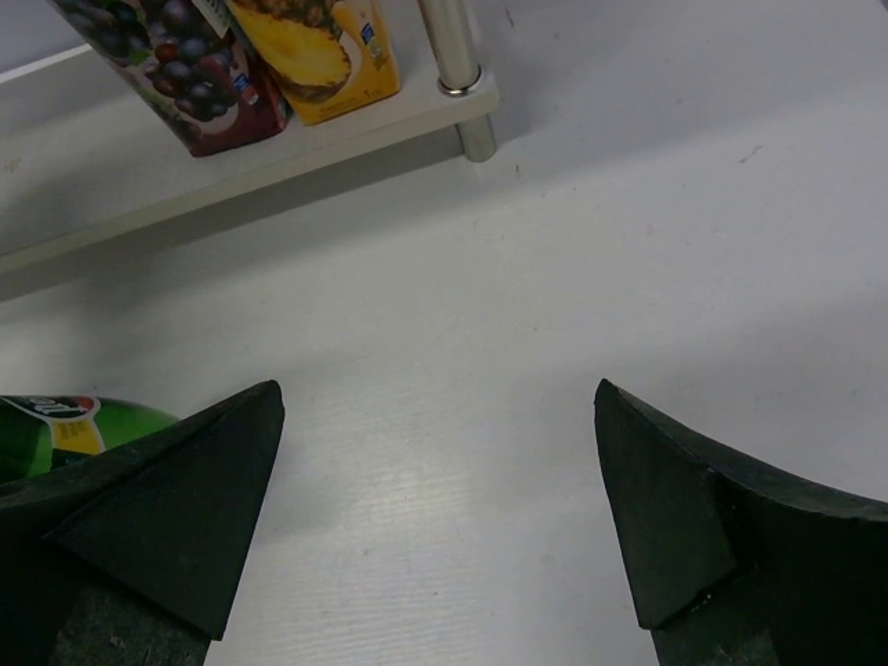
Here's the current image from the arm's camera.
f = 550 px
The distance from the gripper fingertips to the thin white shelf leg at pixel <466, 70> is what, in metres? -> 0.248 metres
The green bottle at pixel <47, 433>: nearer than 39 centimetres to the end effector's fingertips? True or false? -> true
